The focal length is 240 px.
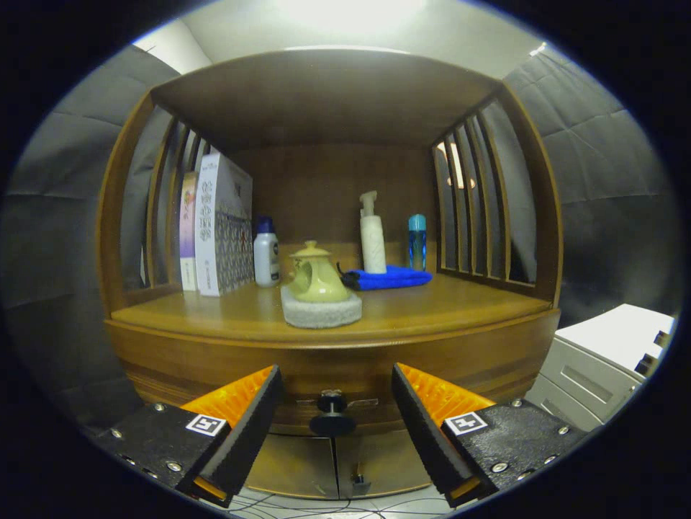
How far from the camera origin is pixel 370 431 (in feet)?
0.538

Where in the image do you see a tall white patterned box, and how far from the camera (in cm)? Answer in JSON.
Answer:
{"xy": [222, 223], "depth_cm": 32.7}

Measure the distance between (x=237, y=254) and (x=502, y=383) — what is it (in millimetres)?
449

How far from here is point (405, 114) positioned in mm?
371

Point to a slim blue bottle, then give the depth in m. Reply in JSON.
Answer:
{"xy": [417, 241], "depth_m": 0.448}

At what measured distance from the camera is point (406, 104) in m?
0.328

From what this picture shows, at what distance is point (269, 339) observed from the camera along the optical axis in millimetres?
175

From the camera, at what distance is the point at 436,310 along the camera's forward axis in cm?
23.7

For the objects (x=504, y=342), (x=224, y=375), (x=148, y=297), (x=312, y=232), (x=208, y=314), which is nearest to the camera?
(x=224, y=375)

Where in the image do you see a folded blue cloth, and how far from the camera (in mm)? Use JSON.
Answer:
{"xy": [391, 278], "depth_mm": 370}

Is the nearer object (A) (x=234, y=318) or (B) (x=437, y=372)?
(B) (x=437, y=372)

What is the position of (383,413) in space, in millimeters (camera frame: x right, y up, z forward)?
(36, -158, 167)

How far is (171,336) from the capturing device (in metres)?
0.164

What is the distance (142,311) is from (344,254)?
41.8 centimetres

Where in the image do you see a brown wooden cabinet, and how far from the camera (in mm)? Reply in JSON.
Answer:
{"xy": [330, 360], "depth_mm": 169}

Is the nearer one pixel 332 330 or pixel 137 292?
pixel 332 330

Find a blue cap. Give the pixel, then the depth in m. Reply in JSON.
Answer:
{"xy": [265, 225], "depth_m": 0.384}

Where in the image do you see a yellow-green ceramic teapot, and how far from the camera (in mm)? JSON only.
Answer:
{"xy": [315, 274], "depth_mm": 218}

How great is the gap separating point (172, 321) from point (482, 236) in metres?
0.473

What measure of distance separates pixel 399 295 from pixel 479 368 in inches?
6.31

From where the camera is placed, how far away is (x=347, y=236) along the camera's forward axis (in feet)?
1.737

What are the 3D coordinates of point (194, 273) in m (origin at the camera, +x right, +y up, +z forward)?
(-0.252, -0.025, 0.338)

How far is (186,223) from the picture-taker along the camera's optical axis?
332 millimetres
